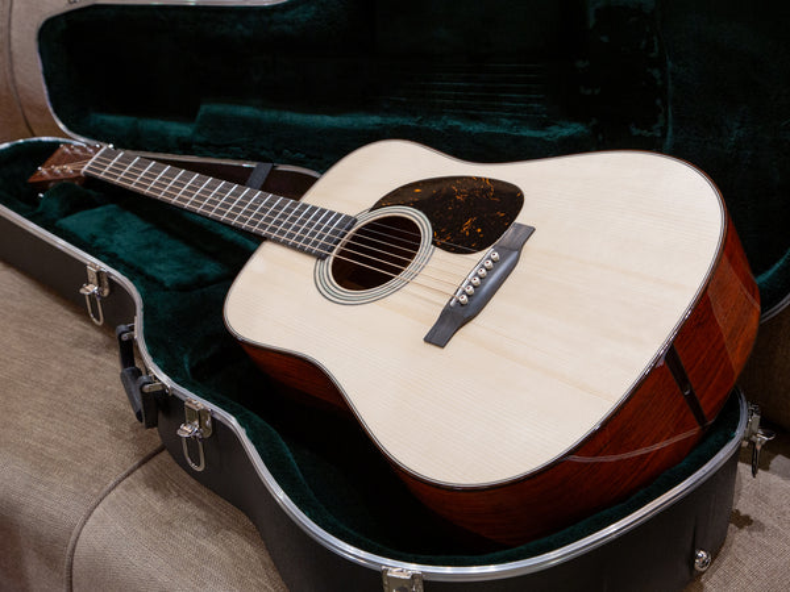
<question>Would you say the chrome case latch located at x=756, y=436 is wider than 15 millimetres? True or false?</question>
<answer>true</answer>
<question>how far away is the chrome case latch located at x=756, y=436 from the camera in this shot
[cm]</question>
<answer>94.1 centimetres</answer>
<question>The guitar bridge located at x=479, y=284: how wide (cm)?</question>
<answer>3.3 centimetres</answer>
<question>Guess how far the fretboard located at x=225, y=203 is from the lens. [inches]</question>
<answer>49.1 inches</answer>
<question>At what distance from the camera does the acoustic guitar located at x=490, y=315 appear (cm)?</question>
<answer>91.8 centimetres</answer>
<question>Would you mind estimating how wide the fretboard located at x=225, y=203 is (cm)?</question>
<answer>5.2 centimetres</answer>
